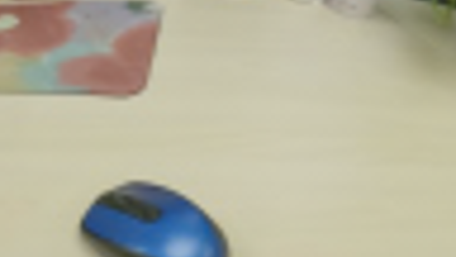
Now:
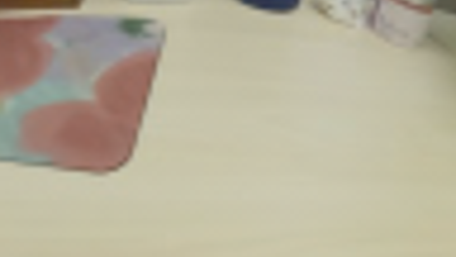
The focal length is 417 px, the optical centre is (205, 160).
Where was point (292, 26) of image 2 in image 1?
[262, 5]
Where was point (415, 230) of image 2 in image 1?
[361, 131]
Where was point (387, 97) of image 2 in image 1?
[338, 51]
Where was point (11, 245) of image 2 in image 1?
[59, 142]
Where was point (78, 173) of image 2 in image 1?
[106, 97]
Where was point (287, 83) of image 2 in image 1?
[259, 41]
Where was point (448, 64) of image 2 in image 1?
[394, 30]
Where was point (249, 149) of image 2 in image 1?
[232, 81]
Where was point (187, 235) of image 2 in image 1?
[190, 130]
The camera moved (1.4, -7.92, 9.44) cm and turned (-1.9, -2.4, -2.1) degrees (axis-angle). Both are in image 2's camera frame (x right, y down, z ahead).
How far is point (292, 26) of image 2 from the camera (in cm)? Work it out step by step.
Match in image 1: (262, 5)
Lens distortion: too large to triangulate
Depth ≈ 42.6 cm
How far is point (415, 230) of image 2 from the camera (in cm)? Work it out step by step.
Match in image 1: (361, 131)
Lens distortion: too large to triangulate
Depth ≈ 25.3 cm
